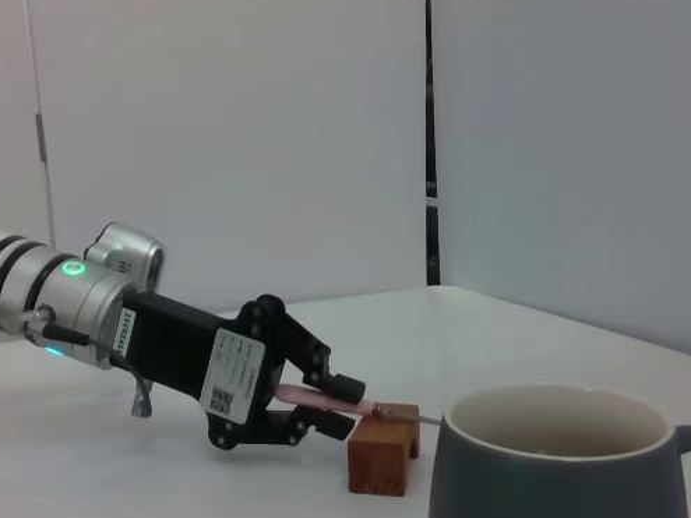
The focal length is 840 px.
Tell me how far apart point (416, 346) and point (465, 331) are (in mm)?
70

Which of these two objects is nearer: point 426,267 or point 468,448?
point 468,448

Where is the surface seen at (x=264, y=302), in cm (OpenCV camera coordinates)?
(-4.5, 2.4, 46.5)

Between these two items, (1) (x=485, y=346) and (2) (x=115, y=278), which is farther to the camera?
(1) (x=485, y=346)

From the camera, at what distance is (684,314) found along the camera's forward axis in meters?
0.686

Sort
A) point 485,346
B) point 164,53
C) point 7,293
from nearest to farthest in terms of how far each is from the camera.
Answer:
1. point 7,293
2. point 485,346
3. point 164,53

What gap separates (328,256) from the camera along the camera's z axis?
3.026 feet

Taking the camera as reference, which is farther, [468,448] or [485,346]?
[485,346]

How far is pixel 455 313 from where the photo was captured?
0.843 meters

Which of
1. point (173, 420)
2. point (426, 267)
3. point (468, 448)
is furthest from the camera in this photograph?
point (426, 267)

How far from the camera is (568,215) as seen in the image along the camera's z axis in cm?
78.7

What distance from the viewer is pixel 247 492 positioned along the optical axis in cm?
44.9

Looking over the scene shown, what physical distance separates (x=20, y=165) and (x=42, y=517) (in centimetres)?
44.1

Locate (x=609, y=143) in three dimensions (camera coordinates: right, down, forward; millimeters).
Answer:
(223, -98, 732)

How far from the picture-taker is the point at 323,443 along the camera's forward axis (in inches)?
20.25

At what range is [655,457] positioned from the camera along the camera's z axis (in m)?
0.276

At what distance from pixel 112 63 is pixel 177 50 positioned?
0.064 m

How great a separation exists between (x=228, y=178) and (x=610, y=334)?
0.398 meters

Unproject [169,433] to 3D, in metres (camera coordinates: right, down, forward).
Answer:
(-0.113, 0.112, 0.539)

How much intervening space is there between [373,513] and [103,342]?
0.183 meters

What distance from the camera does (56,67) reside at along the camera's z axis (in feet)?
2.559

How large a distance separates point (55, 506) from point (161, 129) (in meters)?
0.466

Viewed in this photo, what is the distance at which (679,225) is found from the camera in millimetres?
681
